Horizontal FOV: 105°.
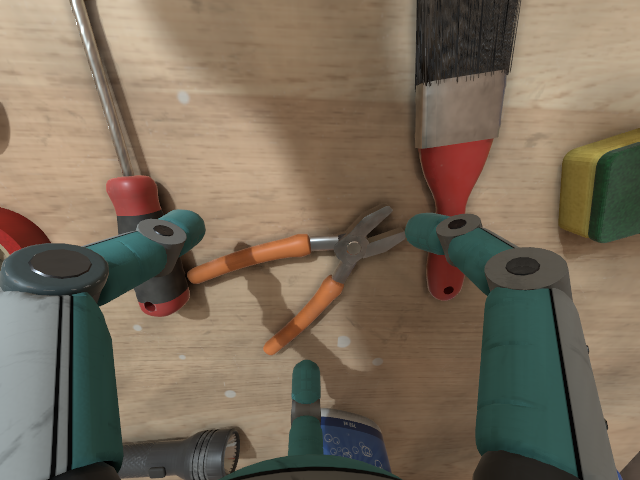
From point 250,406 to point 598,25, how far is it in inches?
16.55

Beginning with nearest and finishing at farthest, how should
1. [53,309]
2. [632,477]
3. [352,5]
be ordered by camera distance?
[53,309] < [352,5] < [632,477]

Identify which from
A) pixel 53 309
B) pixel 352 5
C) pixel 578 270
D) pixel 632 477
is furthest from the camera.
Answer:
pixel 632 477

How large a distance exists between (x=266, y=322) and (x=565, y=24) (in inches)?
11.74

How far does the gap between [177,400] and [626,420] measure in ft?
1.80

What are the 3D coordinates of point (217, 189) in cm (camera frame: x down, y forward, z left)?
(-3.7, 18.0, 7.5)

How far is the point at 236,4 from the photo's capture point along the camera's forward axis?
0.458 ft

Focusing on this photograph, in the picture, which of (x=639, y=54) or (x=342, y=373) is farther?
(x=342, y=373)

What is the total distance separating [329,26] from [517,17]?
0.369ft

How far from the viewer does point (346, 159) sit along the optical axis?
0.17 metres

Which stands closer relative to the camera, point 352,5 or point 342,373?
point 352,5

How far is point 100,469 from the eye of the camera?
4.7 cm

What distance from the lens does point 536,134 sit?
17.4 cm

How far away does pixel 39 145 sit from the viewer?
0.537 ft

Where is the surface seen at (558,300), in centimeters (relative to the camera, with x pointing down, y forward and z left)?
(1.7, 6.9, -6.7)

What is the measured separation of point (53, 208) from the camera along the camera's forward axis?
0.18 metres

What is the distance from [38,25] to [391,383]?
1.274ft

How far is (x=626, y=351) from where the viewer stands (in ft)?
0.87

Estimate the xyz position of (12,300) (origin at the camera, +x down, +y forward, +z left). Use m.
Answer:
(0.015, 0.061, 0.076)

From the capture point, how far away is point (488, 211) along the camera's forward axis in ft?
0.64

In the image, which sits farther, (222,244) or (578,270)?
(578,270)

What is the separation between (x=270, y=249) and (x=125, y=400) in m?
0.25

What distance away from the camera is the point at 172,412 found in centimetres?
27.3
